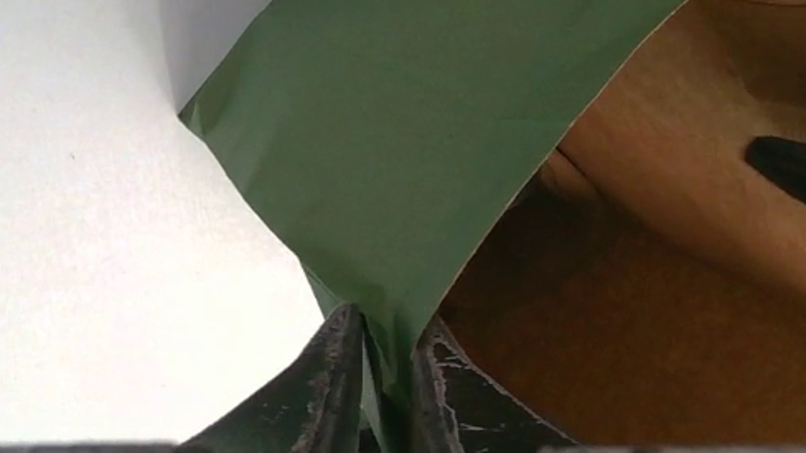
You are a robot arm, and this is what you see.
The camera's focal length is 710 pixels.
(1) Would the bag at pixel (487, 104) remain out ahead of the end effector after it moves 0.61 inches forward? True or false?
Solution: true
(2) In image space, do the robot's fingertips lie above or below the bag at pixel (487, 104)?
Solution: below
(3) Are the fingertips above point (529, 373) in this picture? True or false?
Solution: true
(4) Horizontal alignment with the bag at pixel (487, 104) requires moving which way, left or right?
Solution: right
